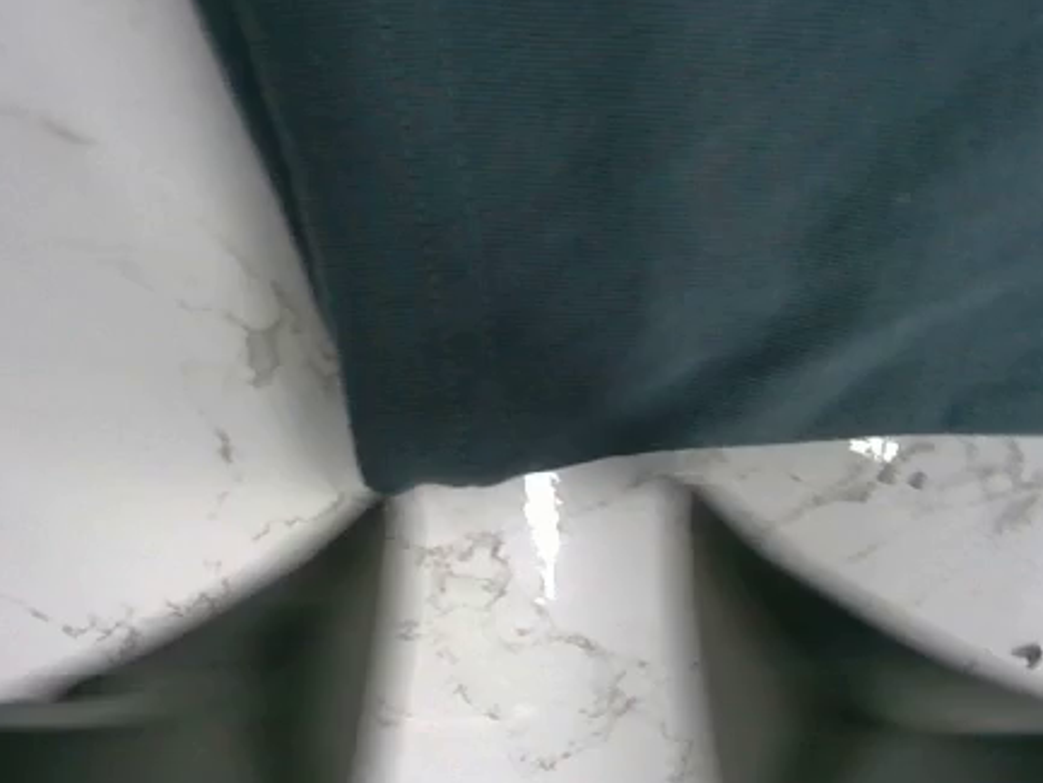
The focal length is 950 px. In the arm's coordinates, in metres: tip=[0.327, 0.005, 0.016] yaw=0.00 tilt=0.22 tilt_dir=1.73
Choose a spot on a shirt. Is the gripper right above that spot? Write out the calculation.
Shirt: pixel (774, 121)
Going straight down, the gripper lands at: (535, 474)
Offset right in the image: about 0.029 m
Offset up in the image: about 0.062 m
Image right, in the arm's axes = (cos(yaw), sin(yaw)) = (cos(0.00), sin(0.00)) = (1.000, 0.000)
Image up, in the arm's axes = (-sin(yaw), cos(yaw)) = (0.000, 1.000)
Move = offset right * image right + offset up * image up = 0.029 * (1.000, 0.000) + 0.062 * (0.000, 1.000) = (0.029, 0.062) m
Goal = tip + move = (0.327, 0.005) + (0.029, 0.062) = (0.356, 0.067) m
Length of the move = sqrt(0.029^2 + 0.062^2) = 0.068 m
Lined up (within 0.02 m)? 0.068 >= 0.02, so no
